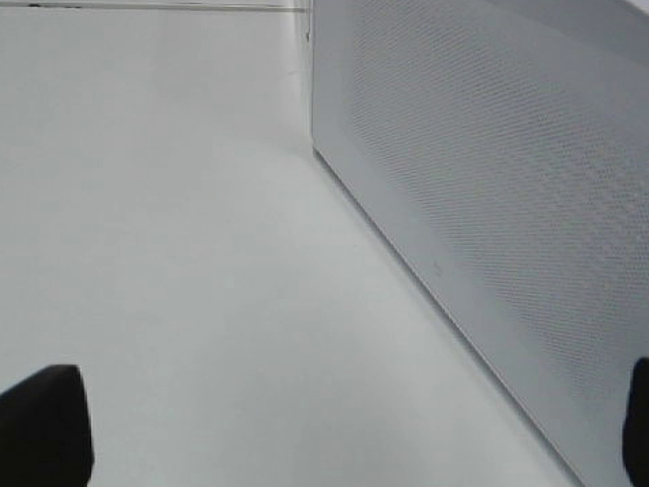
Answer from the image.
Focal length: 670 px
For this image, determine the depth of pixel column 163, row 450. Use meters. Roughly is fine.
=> 0.37
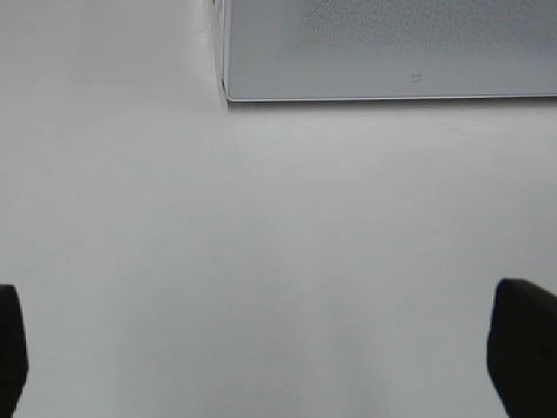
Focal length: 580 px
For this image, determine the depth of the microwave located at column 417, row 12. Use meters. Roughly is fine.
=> 0.47
